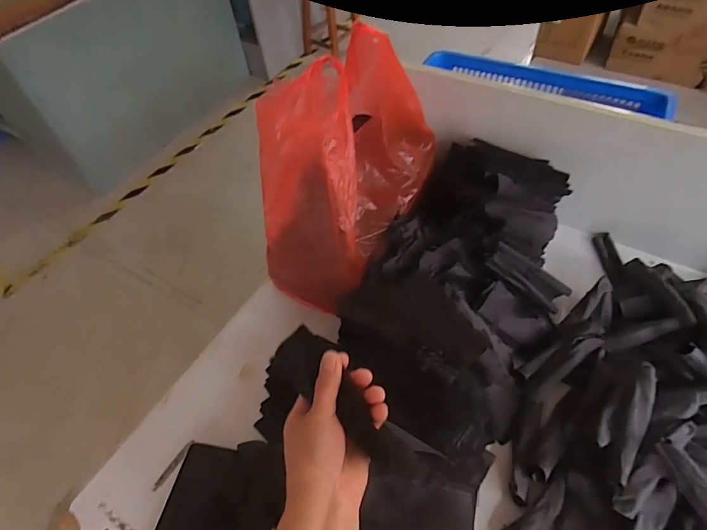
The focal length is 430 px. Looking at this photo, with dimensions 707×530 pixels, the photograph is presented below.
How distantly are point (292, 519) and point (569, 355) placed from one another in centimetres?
49.6

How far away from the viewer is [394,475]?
490mm

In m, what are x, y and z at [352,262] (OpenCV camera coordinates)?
(-0.001, -0.003, 0.670)

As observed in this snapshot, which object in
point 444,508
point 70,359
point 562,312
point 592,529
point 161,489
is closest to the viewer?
point 444,508

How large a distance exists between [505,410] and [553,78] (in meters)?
0.897

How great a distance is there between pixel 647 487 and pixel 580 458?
2.94 inches

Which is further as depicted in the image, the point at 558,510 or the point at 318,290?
the point at 318,290

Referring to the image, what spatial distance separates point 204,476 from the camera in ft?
2.008

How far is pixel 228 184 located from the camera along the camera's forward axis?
7.322ft

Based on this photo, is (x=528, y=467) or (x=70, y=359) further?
(x=70, y=359)

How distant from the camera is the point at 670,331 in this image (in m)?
0.656

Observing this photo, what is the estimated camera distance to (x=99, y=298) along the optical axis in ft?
6.378

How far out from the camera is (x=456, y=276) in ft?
2.238

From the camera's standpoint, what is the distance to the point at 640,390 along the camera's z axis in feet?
1.816

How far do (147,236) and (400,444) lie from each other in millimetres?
1935

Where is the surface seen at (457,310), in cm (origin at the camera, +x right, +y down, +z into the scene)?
(14.9, 6.6, 62.4)

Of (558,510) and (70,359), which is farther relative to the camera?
(70,359)

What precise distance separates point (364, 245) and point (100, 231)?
1.893m

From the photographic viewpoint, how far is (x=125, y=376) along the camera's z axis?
6.581ft

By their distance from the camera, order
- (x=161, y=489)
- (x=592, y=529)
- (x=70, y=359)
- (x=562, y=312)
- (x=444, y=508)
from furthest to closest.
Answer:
(x=70, y=359), (x=562, y=312), (x=161, y=489), (x=592, y=529), (x=444, y=508)

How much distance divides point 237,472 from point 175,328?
160.0 cm

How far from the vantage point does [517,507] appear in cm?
57.9

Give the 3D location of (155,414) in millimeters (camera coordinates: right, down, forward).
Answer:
(-315, 238, 691)
